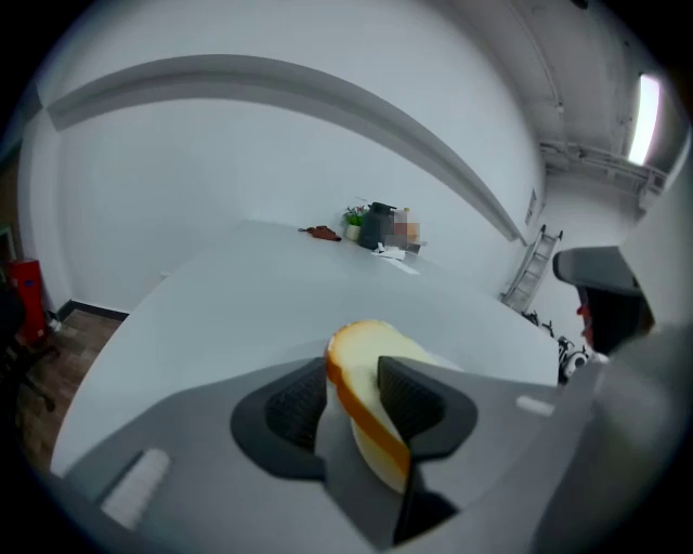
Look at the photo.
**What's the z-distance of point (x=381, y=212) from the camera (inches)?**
approximately 27.1 inches

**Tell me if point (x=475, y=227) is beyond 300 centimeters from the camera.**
no

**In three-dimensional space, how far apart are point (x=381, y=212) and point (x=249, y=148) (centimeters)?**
approximately 66.3 centimeters

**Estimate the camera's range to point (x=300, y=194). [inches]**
approximately 28.5 inches

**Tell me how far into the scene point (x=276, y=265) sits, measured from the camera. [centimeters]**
approximately 32.2 centimeters

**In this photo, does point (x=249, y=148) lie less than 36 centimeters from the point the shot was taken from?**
no

